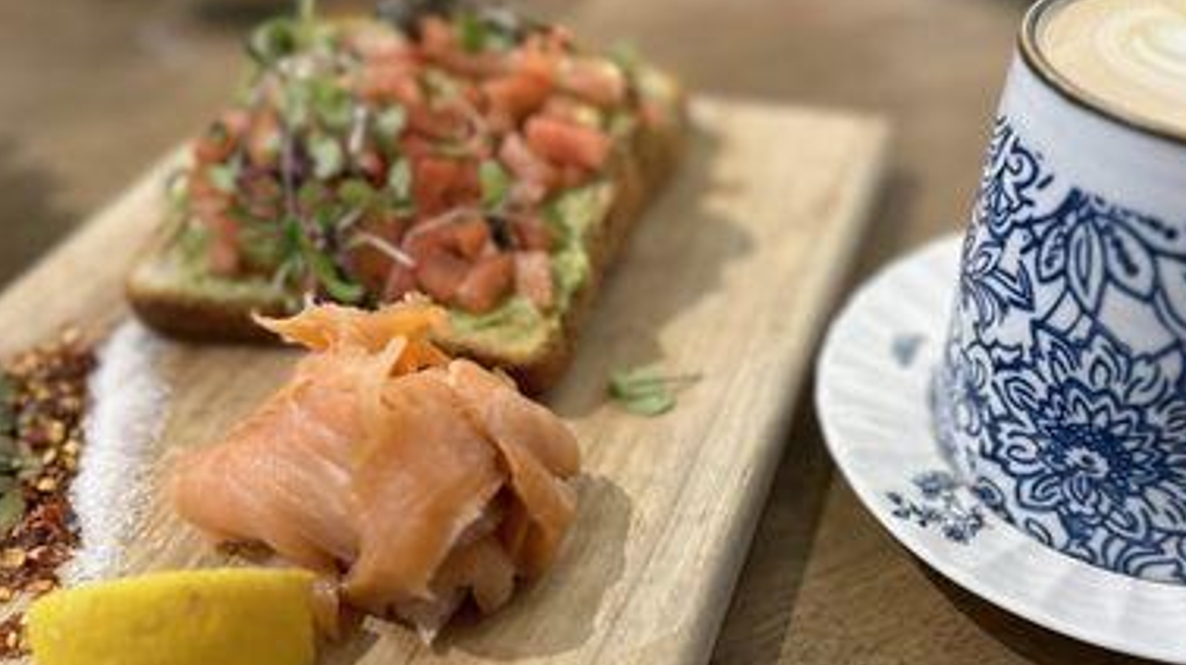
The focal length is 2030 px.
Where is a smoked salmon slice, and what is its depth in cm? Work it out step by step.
Location: (390, 468)
Opposite edges: (189, 453), (575, 509)
Size in pixels = sqrt((575 - 189)^2 + (509 - 453)^2) = 390 px
Real size ≈ 7.6 cm
Depth = focal length * real size / size in pixels = 2030 * 7.6 / 390 = 39.6 cm
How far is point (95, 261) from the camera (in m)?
0.504
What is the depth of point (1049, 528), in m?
0.408
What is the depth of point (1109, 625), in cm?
39.0
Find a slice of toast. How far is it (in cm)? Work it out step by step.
Location: (465, 337)
Opposite edges: (152, 324), (666, 180)
Size in pixels = sqrt((666 - 152)^2 + (324 - 180)^2) = 534 px
Real size ≈ 12.4 cm
Depth = focal length * real size / size in pixels = 2030 * 12.4 / 534 = 47.1 cm
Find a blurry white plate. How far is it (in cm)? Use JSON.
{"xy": [1181, 625], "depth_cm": 39.2}
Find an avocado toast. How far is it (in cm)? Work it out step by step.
Location: (418, 177)
Opposite edges: (167, 221), (682, 133)
Size in pixels = sqrt((682 - 167)^2 + (221 - 133)^2) = 522 px
Real size ≈ 12.4 cm
Depth = focal length * real size / size in pixels = 2030 * 12.4 / 522 = 48.2 cm
